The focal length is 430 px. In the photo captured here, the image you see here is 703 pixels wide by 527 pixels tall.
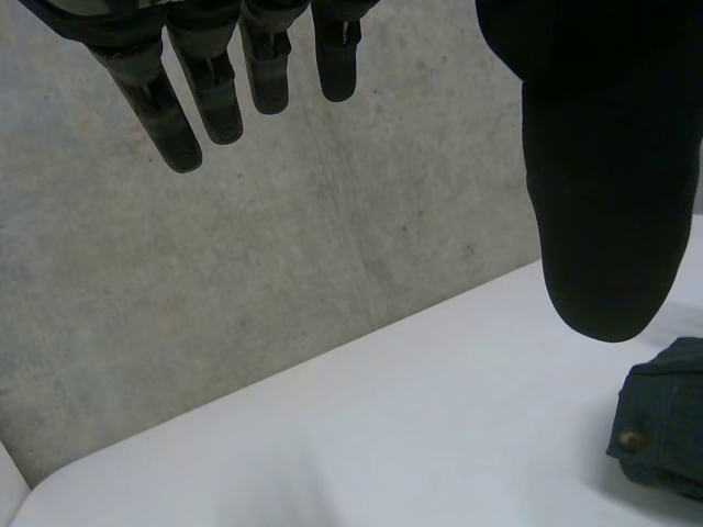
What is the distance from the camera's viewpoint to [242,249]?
666mm

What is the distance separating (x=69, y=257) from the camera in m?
0.593

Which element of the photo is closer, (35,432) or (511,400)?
(511,400)

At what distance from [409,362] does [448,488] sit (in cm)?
23.7

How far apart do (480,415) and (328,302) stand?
1.101 ft

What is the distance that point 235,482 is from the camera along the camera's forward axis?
47.7cm

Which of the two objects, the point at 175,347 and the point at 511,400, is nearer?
the point at 511,400

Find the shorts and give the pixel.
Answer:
(662, 423)

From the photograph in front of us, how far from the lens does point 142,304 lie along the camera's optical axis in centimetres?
63.3

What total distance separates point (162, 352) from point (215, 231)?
8.00 inches

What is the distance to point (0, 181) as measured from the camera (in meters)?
0.553

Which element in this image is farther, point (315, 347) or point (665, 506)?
point (315, 347)

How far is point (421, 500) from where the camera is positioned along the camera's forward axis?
380 mm

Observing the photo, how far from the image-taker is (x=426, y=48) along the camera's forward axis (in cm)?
70.4

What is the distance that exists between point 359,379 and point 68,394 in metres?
0.424

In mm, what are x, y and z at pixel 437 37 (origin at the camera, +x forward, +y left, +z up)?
(706, -140, 378)

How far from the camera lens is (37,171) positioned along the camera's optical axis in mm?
564

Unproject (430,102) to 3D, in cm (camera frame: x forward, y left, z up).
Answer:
(72.4, -13.0, 27.7)
